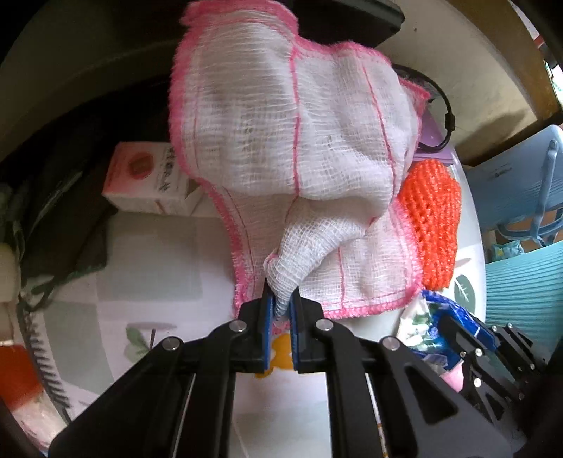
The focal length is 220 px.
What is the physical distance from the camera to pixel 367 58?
79 millimetres

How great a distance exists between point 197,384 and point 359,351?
2.07 inches

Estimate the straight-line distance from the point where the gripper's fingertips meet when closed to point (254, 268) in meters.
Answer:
0.02

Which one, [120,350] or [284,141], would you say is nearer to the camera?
[284,141]

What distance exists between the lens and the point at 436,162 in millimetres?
155

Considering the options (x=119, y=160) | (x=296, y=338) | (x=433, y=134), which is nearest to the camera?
(x=296, y=338)

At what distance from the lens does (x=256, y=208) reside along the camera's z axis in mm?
122

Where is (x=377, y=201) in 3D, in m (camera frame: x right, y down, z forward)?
(0.050, -0.014, 0.102)

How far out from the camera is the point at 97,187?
0.13 m

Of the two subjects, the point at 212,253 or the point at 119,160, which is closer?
the point at 119,160

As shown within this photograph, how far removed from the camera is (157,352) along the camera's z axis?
59 millimetres

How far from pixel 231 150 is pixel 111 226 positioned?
14.0cm

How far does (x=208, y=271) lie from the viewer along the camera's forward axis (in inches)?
5.78

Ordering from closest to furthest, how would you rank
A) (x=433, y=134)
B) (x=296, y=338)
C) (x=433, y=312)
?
(x=296, y=338)
(x=433, y=312)
(x=433, y=134)

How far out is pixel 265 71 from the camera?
0.208 feet

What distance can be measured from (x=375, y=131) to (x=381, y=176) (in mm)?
22

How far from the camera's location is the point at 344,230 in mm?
109

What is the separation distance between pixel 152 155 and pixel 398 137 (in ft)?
0.47

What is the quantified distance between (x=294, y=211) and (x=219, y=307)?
8.7 cm

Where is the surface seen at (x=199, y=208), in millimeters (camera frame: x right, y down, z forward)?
(-61, -16, 155)

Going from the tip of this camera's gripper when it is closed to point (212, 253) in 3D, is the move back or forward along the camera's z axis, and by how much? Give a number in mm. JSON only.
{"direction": "forward", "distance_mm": 19}

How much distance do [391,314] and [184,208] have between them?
0.18m

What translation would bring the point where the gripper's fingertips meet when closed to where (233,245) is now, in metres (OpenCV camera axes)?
(-0.029, -0.025, 0.003)

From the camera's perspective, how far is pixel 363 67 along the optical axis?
0.258 feet

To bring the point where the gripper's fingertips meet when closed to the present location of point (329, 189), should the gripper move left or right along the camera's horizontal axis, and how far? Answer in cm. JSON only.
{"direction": "right", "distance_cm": 2.2}

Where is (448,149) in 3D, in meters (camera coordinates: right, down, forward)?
(0.210, -0.100, 0.195)

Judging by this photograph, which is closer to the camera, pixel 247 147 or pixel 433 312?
pixel 247 147
